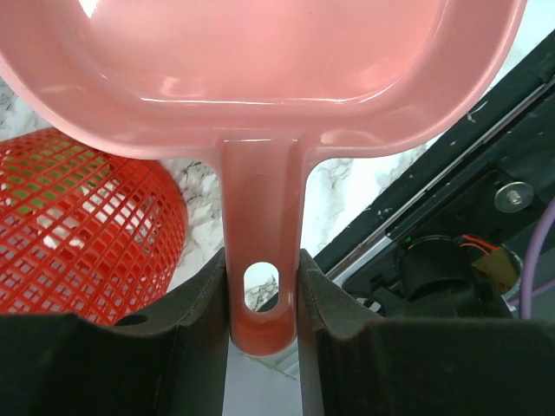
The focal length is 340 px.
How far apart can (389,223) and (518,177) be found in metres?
0.11

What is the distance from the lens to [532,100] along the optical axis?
252 mm

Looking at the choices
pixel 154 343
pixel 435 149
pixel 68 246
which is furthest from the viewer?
pixel 435 149

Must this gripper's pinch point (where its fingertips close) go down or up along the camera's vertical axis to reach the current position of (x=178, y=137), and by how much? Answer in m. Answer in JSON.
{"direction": "up", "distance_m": 0.041}

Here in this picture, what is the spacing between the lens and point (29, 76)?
8.8 centimetres

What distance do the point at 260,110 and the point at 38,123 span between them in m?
0.29

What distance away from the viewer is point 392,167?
11.46 inches

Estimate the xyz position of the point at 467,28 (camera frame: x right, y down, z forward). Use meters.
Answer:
(0.057, -0.056, 0.101)

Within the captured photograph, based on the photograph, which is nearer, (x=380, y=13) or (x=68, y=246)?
(x=380, y=13)

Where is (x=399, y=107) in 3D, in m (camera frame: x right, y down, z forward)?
(0.040, -0.036, 0.114)

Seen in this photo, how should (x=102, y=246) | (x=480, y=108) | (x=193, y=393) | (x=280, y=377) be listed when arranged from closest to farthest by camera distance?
(x=193, y=393) → (x=102, y=246) → (x=480, y=108) → (x=280, y=377)

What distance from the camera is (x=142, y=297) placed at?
0.786ft

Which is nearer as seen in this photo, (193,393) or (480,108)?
(193,393)

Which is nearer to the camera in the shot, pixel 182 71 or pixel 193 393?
pixel 193 393

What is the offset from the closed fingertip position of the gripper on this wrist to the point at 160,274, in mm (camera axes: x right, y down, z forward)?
(-89, 31, 123)

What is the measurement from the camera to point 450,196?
30.2cm

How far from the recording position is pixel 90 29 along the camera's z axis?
111mm

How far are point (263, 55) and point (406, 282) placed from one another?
0.798 ft

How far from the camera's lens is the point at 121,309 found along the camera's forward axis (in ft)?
0.70

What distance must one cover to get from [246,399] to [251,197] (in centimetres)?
42.0

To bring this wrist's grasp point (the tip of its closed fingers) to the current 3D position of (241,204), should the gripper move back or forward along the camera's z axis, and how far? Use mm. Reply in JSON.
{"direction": "back", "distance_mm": 44}

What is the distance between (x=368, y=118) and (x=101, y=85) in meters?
0.09

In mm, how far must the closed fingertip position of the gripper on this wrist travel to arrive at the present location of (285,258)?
36

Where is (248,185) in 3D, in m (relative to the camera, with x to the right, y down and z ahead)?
(-0.009, -0.008, 0.103)

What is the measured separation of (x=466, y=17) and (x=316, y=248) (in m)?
0.27

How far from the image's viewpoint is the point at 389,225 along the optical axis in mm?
334

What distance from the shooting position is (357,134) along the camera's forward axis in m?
0.11
